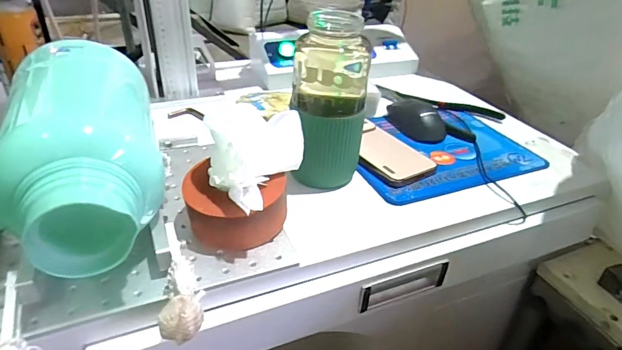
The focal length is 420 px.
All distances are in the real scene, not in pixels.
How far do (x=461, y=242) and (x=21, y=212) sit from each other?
411 millimetres

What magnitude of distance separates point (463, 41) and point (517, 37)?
37.8 cm

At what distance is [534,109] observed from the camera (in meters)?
0.76

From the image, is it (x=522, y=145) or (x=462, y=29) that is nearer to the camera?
(x=522, y=145)

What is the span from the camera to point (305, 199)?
486 millimetres

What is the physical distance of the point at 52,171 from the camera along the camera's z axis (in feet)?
1.00

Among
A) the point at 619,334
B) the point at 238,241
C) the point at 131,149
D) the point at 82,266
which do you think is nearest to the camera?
the point at 82,266

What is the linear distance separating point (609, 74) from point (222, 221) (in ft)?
2.15

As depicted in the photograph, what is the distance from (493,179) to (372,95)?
22.6 centimetres

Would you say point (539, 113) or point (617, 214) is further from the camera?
point (539, 113)

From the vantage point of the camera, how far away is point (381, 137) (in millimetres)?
586

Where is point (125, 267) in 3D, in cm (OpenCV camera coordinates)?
(-16.6, 8.3, 37.3)

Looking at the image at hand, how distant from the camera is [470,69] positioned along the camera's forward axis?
3.573 ft

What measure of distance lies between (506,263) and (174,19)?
0.58 m

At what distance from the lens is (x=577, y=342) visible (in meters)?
0.55

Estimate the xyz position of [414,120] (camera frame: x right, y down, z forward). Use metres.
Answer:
(0.153, -0.080, 0.615)

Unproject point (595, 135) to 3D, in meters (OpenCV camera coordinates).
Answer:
(0.398, -0.056, 0.583)

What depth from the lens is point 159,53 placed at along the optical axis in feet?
2.11

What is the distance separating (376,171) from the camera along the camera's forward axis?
1.707ft

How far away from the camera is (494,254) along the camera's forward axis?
50.3 cm

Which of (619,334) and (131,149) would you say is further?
(619,334)

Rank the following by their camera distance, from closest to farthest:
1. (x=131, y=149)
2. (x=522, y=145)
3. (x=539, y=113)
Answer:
(x=131, y=149) < (x=522, y=145) < (x=539, y=113)

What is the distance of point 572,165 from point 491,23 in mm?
309
